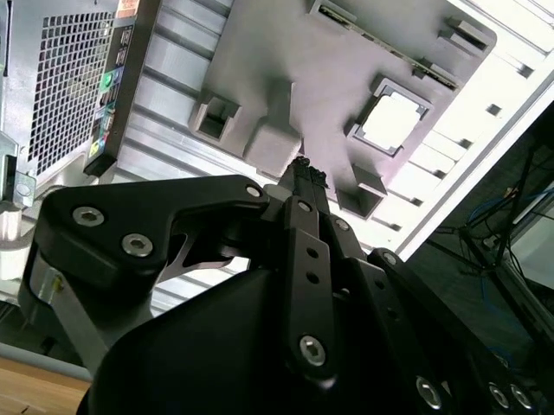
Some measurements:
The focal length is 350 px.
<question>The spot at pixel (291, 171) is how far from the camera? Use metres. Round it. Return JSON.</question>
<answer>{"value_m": 0.16}</answer>
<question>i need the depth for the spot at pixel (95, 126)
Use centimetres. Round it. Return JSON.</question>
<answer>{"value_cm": 30}</answer>
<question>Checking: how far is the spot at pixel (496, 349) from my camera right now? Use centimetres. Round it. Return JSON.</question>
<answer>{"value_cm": 178}</answer>
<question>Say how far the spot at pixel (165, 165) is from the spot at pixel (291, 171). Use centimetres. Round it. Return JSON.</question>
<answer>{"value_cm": 25}</answer>
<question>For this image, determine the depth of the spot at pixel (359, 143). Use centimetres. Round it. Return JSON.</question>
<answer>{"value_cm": 35}</answer>
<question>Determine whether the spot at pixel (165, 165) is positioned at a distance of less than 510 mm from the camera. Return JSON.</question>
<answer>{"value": true}</answer>
